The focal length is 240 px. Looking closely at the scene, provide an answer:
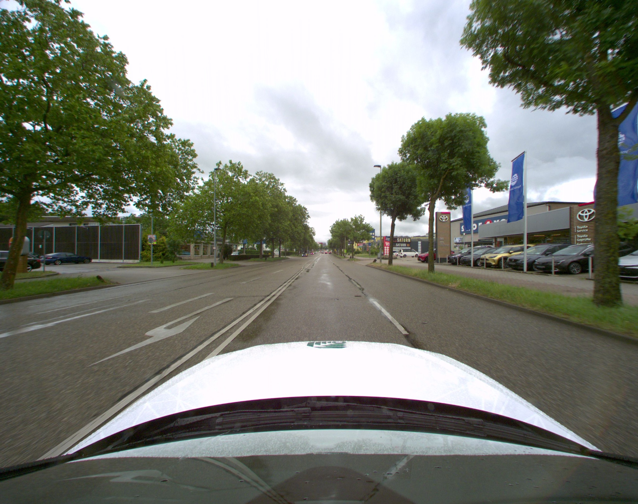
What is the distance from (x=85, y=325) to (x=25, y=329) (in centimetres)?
118

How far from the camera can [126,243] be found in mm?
30691

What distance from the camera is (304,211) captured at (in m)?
59.3

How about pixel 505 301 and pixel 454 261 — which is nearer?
pixel 505 301

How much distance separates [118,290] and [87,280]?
118 inches

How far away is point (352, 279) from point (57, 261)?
114 feet

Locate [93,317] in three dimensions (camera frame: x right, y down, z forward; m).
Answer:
(-5.87, 1.68, 6.08)

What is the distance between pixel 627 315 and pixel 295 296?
7475 millimetres

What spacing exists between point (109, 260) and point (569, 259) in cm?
4496

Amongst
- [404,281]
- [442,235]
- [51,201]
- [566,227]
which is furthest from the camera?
[442,235]

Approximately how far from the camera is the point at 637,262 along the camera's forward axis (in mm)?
9265

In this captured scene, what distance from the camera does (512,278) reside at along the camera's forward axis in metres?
11.4

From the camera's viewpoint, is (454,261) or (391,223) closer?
(391,223)

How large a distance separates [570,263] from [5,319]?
70.8 feet

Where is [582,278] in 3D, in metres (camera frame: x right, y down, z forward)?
(11.18, 1.21, 10.30)

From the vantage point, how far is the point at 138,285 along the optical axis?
1307cm

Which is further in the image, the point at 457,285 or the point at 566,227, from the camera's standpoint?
the point at 566,227

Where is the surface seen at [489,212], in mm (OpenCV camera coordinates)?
(41052, -9265, 58922)

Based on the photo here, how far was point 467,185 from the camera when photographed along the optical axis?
463 inches

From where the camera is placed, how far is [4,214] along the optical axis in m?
12.1

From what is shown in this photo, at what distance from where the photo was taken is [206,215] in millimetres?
29556

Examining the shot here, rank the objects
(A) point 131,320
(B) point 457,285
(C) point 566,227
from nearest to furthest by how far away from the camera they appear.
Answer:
(A) point 131,320
(B) point 457,285
(C) point 566,227

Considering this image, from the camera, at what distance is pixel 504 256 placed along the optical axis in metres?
15.3
